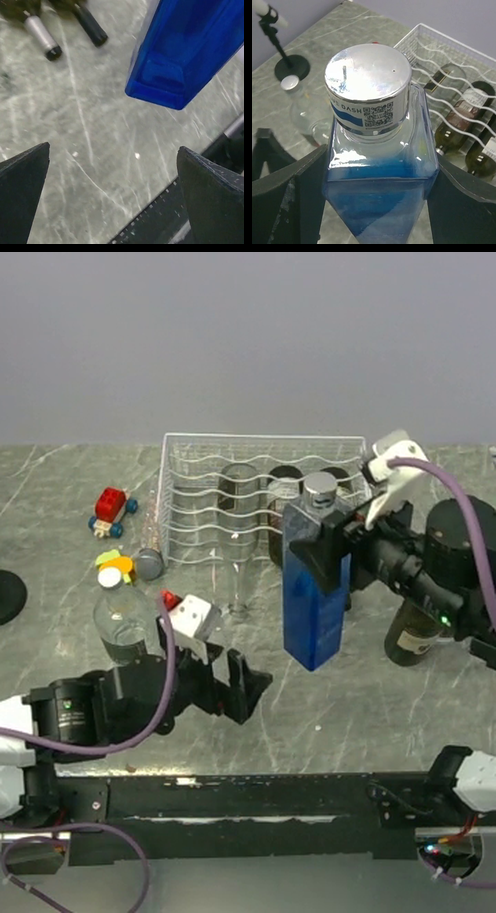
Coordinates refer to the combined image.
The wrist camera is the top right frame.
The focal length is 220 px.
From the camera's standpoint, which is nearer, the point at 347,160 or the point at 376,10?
the point at 347,160

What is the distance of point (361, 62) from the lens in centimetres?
8.6

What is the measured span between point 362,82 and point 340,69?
0.011 metres

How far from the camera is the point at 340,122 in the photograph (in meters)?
0.092

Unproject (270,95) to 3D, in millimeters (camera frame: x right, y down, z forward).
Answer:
(-323, -82, 705)

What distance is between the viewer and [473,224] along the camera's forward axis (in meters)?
0.060

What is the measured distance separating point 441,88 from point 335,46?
42.4 cm

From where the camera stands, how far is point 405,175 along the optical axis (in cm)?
9.6

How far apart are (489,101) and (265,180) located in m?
0.563

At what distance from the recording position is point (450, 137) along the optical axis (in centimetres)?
51.3

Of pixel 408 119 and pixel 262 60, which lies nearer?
pixel 408 119

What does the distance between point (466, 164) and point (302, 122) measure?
1.252 feet

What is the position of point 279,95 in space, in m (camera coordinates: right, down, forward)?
(-0.295, -0.083, 0.702)

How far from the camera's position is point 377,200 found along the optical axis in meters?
0.112

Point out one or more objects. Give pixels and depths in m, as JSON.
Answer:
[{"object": "silver cap", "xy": [368, 76], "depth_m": 0.081}]

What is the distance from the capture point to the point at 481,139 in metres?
0.497

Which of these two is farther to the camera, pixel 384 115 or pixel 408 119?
pixel 408 119

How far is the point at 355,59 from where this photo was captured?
8.7cm
